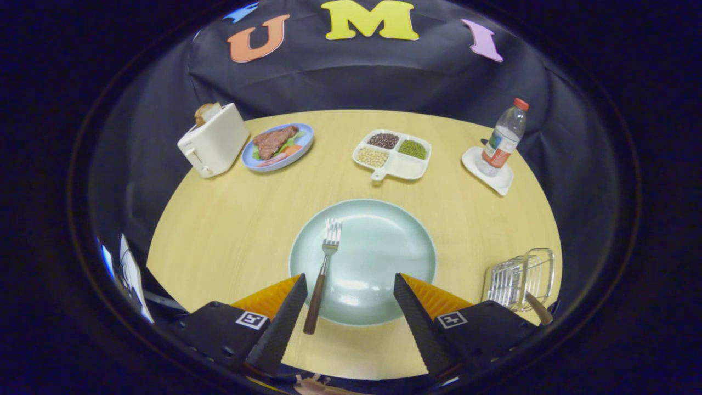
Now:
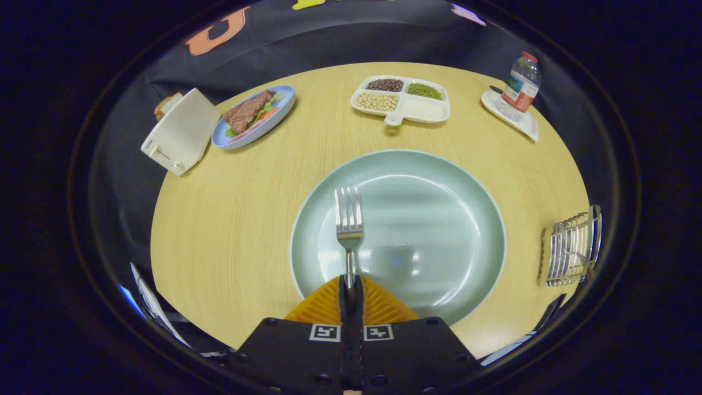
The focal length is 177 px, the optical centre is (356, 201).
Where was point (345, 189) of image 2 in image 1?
[334, 219]
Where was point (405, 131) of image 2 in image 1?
[386, 184]
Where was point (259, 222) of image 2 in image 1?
[269, 232]
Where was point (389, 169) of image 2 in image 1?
[364, 212]
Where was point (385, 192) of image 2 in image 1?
[359, 227]
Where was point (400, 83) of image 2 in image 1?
[396, 139]
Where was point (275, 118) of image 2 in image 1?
[295, 155]
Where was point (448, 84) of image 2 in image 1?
[438, 140]
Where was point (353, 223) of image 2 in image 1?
[334, 239]
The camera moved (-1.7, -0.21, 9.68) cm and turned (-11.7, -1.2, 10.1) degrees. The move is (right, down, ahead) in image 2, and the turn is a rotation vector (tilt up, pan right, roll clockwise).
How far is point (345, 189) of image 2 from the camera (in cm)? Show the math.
Match in image 1: (334, 219)
Lens distortion: small
Without the rotation = (334, 219) rotated by (11.7, 1.2, -10.1) degrees = (338, 186)
Parallax in x = 338 - 345 = -7 px, too small to triangulate
Depth by eye ≈ 18.2 cm
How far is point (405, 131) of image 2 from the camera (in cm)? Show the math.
Match in image 1: (386, 184)
Lens distortion: too large to triangulate
Depth by eye ≈ 22.5 cm
